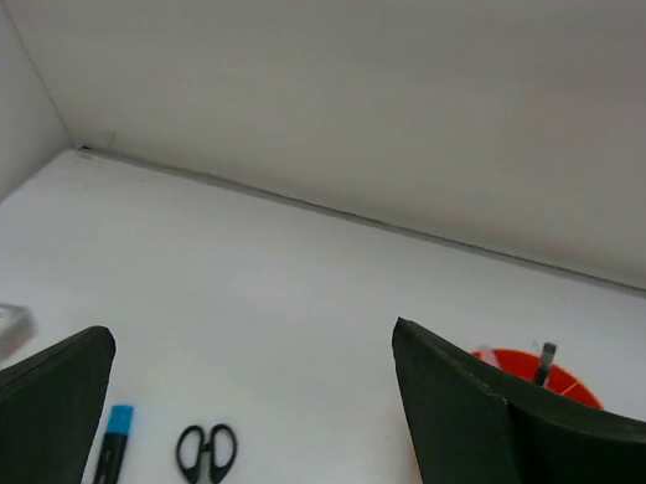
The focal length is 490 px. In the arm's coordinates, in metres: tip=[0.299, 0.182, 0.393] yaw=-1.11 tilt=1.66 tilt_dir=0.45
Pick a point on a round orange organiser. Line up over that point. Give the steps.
Round orange organiser: at (518, 363)
Spot straight below the gripper: below the image
Gap right in the image: about 0.208 m
Gap up in the image: about 0.163 m
Image right, in the arm's axes = (cos(yaw), sin(yaw)) = (cos(-1.11), sin(-1.11)) = (0.445, -0.896)
Image up, in the arm's axes = (-sin(yaw), cos(yaw)) = (0.896, 0.445)
Move = gap right * image right + gap up * image up = 0.208 * (0.445, -0.896) + 0.163 * (0.896, 0.445) = (0.239, -0.114) m
Target = tip + move = (0.299, 0.182) + (0.239, -0.114) = (0.538, 0.068) m
Length of the move = sqrt(0.239^2 + (-0.114)^2) = 0.265 m
Lined up to begin with (within 0.02 m)? 0.265 >= 0.02, so no
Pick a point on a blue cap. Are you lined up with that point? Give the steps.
Blue cap: at (122, 415)
Spot straight below the gripper: below the image
Gap right in the image: about -0.189 m
Gap up in the image: about 0.171 m
Image right, in the arm's axes = (cos(yaw), sin(yaw)) = (cos(-1.11), sin(-1.11)) = (0.445, -0.896)
Image up, in the arm's axes = (-sin(yaw), cos(yaw)) = (0.896, 0.445)
Move = gap right * image right + gap up * image up = -0.189 * (0.445, -0.896) + 0.171 * (0.896, 0.445) = (0.069, 0.245) m
Target = tip + move = (0.299, 0.182) + (0.069, 0.245) = (0.368, 0.427) m
Length of the move = sqrt(0.069^2 + 0.245^2) = 0.255 m
Lined up (within 0.02 m)? 0.255 >= 0.02, so no
